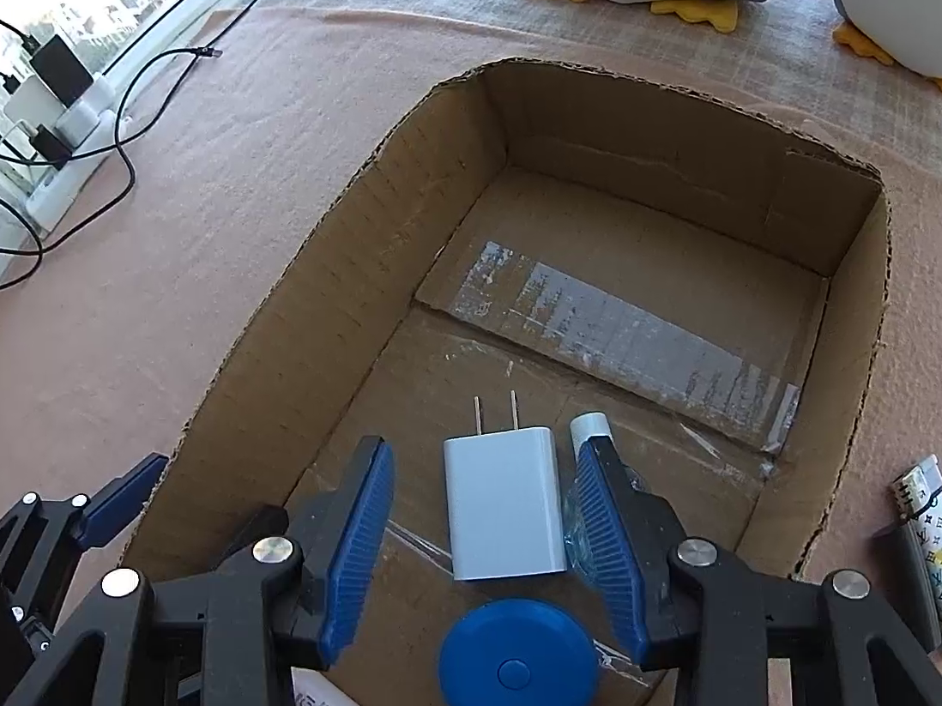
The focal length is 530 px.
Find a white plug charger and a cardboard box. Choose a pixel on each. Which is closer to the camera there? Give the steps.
White plug charger: at (503, 478), depth ≈ 15.7 cm
Cardboard box: at (655, 257), depth ≈ 19.9 cm
Compare the depths: 15.7 < 19.9
Closer to the camera: white plug charger
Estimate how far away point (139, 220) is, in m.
0.31
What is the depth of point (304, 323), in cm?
17.8
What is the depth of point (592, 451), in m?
0.11
